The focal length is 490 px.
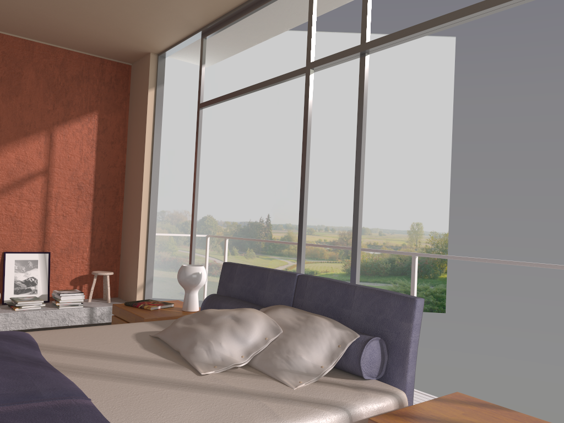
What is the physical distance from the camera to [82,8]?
4520 mm

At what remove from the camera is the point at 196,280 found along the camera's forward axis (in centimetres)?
359

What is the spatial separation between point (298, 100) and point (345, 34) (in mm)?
3764

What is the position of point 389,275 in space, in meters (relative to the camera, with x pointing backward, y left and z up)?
(-22.25, -4.90, -2.92)

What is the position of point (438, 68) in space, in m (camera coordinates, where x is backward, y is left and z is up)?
(-22.51, -7.20, 6.59)

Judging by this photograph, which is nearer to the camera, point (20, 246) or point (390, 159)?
point (20, 246)

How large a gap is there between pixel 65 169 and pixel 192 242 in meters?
1.93

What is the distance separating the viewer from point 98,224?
19.1 feet

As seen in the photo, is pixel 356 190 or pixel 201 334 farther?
pixel 356 190

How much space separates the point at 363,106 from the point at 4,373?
2409mm

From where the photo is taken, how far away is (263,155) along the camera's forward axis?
2257 centimetres

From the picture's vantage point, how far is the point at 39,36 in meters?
5.26

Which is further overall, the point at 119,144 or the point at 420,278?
the point at 420,278

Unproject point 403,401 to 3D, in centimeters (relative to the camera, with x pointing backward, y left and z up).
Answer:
(-202, -50, -79)

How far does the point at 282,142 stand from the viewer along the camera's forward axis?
22576 millimetres

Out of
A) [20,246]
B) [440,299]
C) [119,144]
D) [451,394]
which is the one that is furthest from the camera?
[440,299]

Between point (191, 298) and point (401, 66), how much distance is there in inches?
835

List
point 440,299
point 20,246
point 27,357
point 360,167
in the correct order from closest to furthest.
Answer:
point 27,357, point 360,167, point 20,246, point 440,299

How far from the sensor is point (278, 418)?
168 cm

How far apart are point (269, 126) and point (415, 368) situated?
20966mm

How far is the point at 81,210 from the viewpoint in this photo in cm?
570

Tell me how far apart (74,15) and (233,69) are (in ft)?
61.3

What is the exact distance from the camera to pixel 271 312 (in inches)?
102
